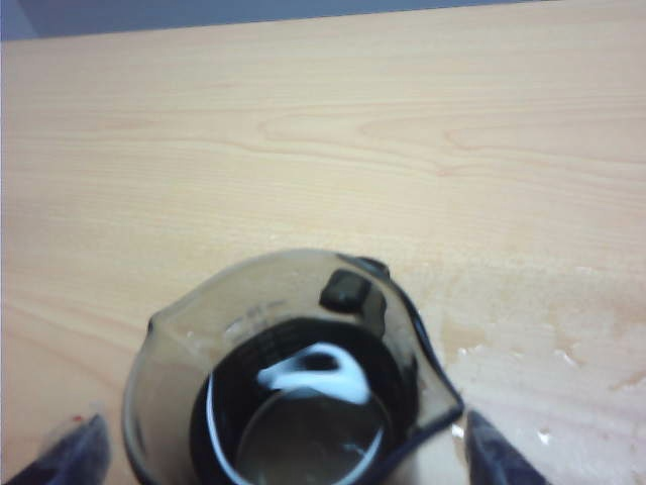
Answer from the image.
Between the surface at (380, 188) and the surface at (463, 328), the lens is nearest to the surface at (463, 328).
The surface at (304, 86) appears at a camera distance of 31.7 cm.
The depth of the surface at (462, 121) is 25.1 cm.
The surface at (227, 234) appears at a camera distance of 21.4 cm.
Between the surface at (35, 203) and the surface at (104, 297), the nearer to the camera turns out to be the surface at (104, 297).
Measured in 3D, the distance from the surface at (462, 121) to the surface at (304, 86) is 11.9 cm.
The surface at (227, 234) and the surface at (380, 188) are 7.6 cm apart.
